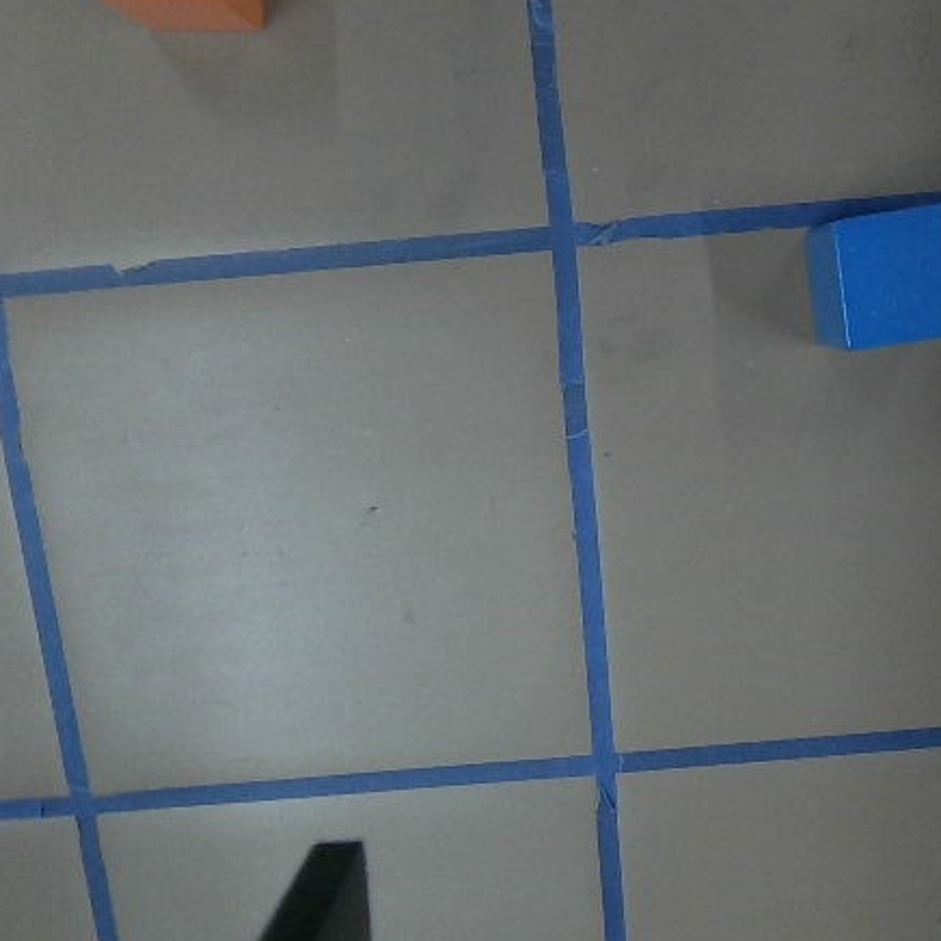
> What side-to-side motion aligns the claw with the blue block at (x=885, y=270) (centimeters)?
Right 9.9 cm
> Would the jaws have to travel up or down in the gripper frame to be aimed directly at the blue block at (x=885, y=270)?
Up
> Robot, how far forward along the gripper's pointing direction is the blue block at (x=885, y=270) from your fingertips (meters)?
About 0.234 m
